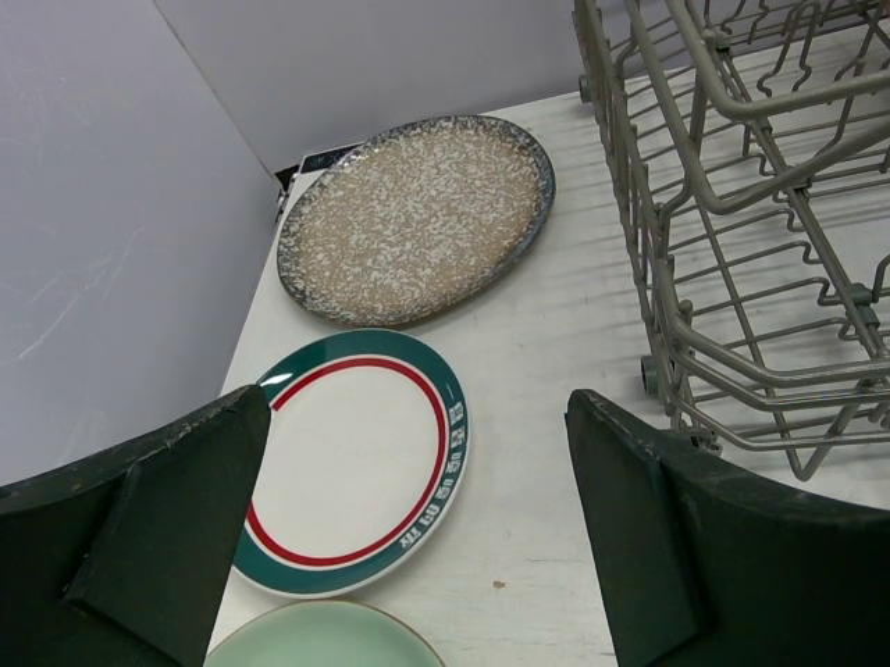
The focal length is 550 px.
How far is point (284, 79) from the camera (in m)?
0.59
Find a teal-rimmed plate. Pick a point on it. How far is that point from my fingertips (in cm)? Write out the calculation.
Where the fingertips would meet: at (414, 400), depth ~ 14.9 cm
Teal-rimmed plate: at (355, 459), depth ~ 38.9 cm
Ahead = object depth - fingertip depth = 38.9 - 14.9 = 24.0 cm
Right of the fingertips ~ -5.1 cm
Down from the fingertips ~ 6.9 cm
Straight-line distance = sqrt(ahead**2 + right**2 + down**2) = sqrt(24.0**2 + (-5.1)**2 + 6.9**2) = 25.5 cm
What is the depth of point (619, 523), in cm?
10.7
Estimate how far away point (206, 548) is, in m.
0.11
